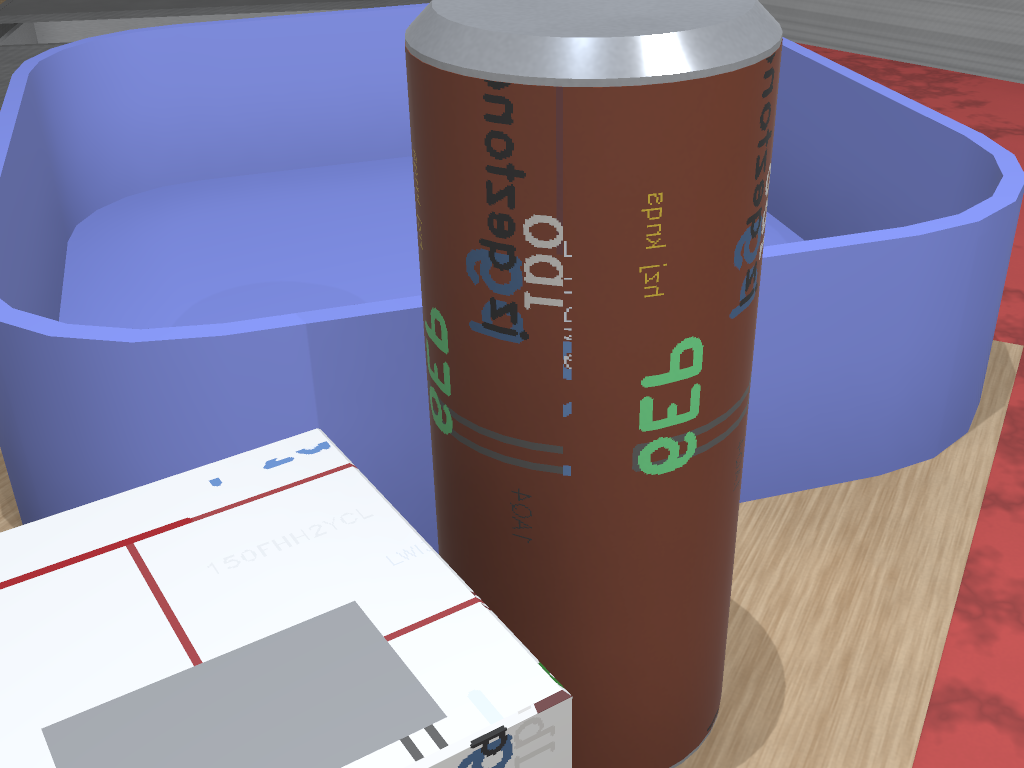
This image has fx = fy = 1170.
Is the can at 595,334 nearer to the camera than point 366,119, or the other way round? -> can at 595,334
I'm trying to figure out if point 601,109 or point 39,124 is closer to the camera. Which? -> point 601,109
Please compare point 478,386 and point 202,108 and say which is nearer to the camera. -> point 478,386
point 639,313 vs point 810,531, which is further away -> point 810,531
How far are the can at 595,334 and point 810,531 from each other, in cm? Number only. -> 13.6
